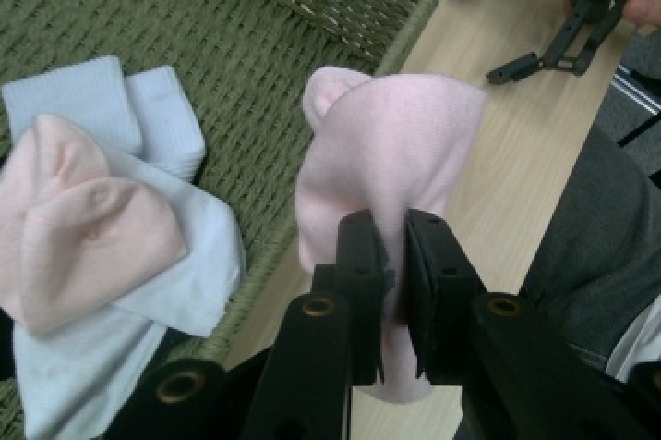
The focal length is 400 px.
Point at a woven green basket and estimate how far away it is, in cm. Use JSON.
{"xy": [246, 47], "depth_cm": 28.9}
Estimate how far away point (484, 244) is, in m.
0.313
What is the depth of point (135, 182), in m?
0.218
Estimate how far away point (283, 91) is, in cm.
29.0
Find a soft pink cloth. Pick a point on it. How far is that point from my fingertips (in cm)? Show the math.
Where the fingertips would meet: at (385, 244), depth ≈ 11.4 cm
Soft pink cloth: at (72, 233), depth ≈ 20.1 cm
Forward = object depth - fingertip depth = 20.1 - 11.4 = 8.7 cm
Right of the fingertips ≈ -15.0 cm
Down from the fingertips ≈ 0.0 cm
Distance = sqrt(forward^2 + right^2 + down^2) = sqrt(8.7^2 + (-15.0)^2 + 0.0^2) = 17.3 cm
